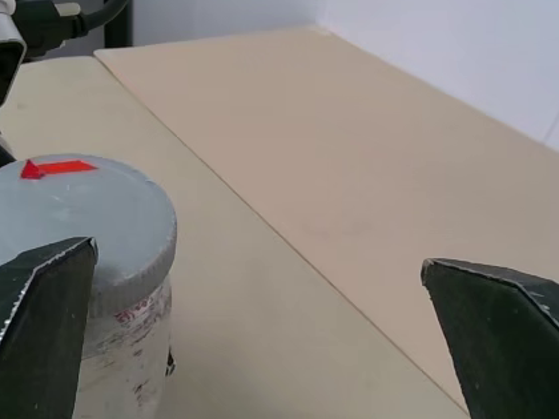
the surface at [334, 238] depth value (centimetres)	42.9
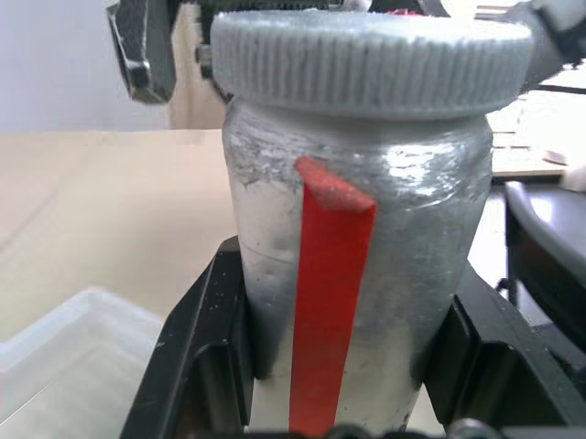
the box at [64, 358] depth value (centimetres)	21.6
